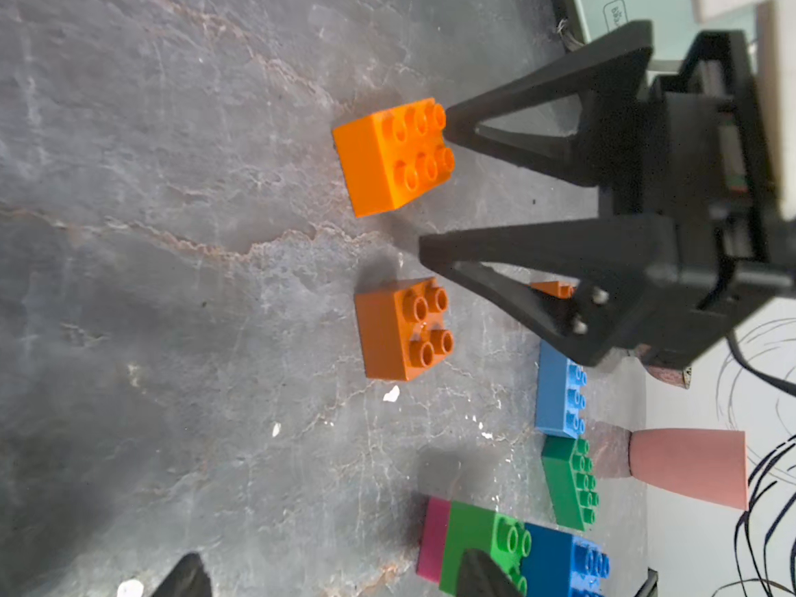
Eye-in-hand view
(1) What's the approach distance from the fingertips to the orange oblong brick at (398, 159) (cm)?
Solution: 11.0
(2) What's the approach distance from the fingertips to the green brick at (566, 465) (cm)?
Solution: 17.3
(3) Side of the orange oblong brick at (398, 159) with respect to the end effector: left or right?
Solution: right
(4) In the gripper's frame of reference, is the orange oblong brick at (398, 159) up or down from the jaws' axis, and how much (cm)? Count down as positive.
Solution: -5.7
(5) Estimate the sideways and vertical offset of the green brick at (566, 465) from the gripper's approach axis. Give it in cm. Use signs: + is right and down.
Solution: [16.2, 14.5]
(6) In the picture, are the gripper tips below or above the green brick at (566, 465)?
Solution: below
